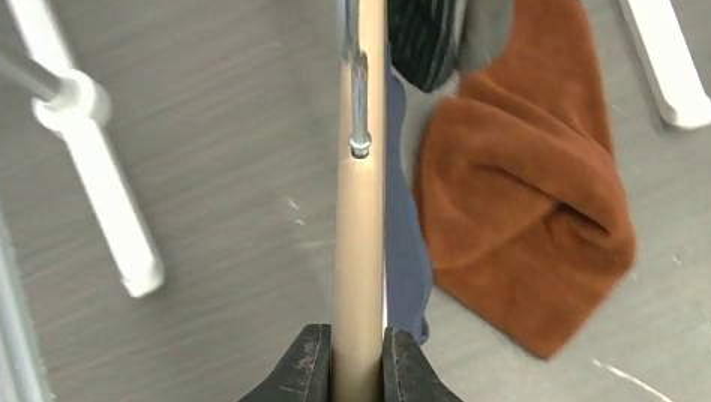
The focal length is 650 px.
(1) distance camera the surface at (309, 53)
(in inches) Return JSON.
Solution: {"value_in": 22.8}
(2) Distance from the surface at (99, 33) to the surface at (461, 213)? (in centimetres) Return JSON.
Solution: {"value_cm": 37.4}
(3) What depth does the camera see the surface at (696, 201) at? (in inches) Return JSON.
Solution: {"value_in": 19.8}
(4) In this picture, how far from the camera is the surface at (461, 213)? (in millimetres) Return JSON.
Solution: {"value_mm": 487}
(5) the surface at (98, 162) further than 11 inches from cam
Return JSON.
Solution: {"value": true}
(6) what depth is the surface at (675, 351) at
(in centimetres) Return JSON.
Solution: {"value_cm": 47.4}
